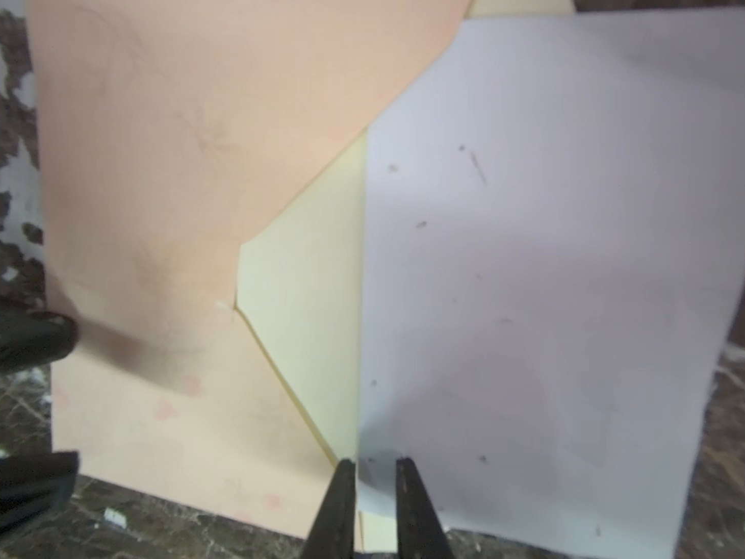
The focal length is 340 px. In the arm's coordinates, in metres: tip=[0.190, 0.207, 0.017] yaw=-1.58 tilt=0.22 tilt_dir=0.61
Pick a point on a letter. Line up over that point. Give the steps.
Letter: at (576, 264)
Where the gripper would land: (373, 431)
Gap right in the picture ≈ 0.050 m
Gap up in the picture ≈ 0.048 m
Picture right, in the arm's axes = (cos(yaw), sin(yaw)) = (cos(-1.58), sin(-1.58)) = (-0.009, -1.000)
Picture up, in the arm's axes = (-sin(yaw), cos(yaw)) = (1.000, -0.009)
Move = gap right · picture right + gap up · picture up = 0.050 · (-0.009, -1.000) + 0.048 · (1.000, -0.009) = (0.048, -0.050) m
Target = tip + move = (0.190, 0.207) + (0.048, -0.050) = (0.238, 0.157) m
Length of the move = √(0.048² + (-0.050)²) = 0.069 m
Lined up already (within 0.02 m)? 0.069 ≥ 0.02, so no
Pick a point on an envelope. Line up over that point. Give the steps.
Envelope: at (205, 106)
Where the gripper would land: (373, 431)
Gap right in the picture ≈ -0.043 m
Gap up in the picture ≈ 0.084 m
Picture right, in the arm's axes = (cos(yaw), sin(yaw)) = (cos(-1.58), sin(-1.58)) = (-0.009, -1.000)
Picture up, in the arm's axes = (-sin(yaw), cos(yaw)) = (1.000, -0.009)
Move = gap right · picture right + gap up · picture up = -0.043 · (-0.009, -1.000) + 0.084 · (1.000, -0.009) = (0.084, 0.042) m
Target = tip + move = (0.190, 0.207) + (0.084, 0.042) = (0.274, 0.249) m
Length of the move = √(0.084² + 0.042²) = 0.094 m
Lined up already (within 0.02 m)? 0.094 ≥ 0.02, so no
